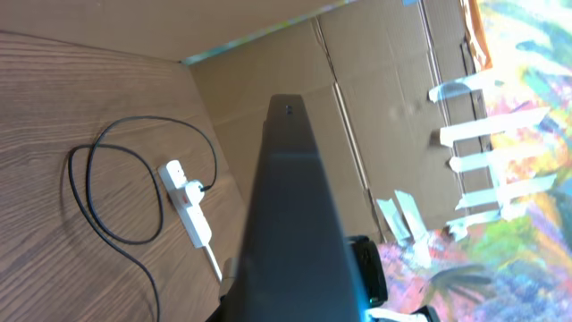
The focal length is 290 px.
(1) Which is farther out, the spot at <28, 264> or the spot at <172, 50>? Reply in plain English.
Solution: Of the spot at <28, 264> and the spot at <172, 50>, the one sitting further away is the spot at <172, 50>.
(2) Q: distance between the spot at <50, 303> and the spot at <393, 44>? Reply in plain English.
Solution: Going straight from the spot at <50, 303> to the spot at <393, 44> covers 0.973 m.
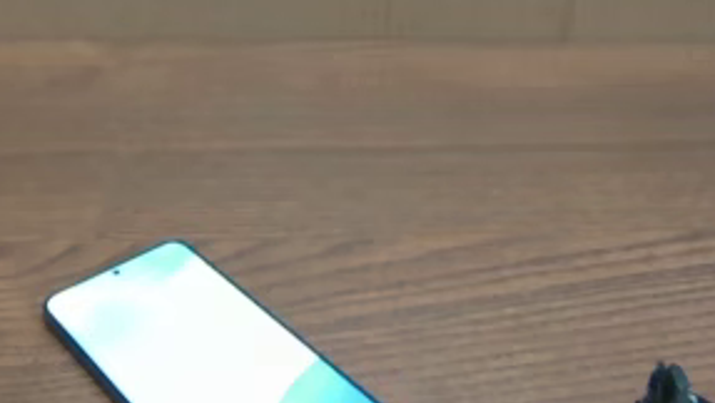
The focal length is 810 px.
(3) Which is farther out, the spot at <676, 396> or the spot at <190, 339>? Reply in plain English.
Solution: Of the spot at <676, 396> and the spot at <190, 339>, the one sitting further away is the spot at <190, 339>.
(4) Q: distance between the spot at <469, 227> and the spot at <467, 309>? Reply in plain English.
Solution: Going straight from the spot at <469, 227> to the spot at <467, 309> covers 0.063 m.
